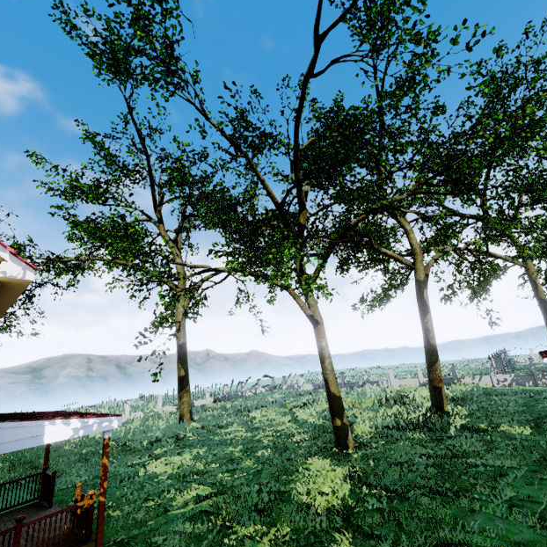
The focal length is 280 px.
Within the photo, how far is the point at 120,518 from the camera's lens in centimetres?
865

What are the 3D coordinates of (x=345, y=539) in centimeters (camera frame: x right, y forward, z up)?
(167, 658, -617)

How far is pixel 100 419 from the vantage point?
298 inches

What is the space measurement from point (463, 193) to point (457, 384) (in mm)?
21873

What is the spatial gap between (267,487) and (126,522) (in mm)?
4365

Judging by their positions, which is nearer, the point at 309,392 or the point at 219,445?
the point at 219,445

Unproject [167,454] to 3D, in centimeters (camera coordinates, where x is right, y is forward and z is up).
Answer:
(-586, 1575, -1001)

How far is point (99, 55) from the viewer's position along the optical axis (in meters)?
12.1

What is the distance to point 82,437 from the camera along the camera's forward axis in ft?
73.9

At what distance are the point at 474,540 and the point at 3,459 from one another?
2514 centimetres

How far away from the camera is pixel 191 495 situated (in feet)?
32.9

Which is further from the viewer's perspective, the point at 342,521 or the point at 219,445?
the point at 219,445

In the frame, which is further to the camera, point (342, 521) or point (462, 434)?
point (462, 434)

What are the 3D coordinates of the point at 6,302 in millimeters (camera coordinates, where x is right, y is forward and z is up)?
(-6256, 6653, -687)

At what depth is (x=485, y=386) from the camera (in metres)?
25.9

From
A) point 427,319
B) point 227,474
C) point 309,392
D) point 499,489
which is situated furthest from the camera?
point 309,392

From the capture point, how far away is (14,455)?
19041mm

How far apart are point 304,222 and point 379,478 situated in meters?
12.3

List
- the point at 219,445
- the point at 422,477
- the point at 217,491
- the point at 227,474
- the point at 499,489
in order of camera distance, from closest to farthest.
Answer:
the point at 499,489 < the point at 422,477 < the point at 217,491 < the point at 227,474 < the point at 219,445

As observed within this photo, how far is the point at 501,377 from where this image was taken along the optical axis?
2645cm

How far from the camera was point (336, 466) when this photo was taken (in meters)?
11.0

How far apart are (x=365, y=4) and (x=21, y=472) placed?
3262 centimetres

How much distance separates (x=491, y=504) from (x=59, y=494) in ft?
50.2
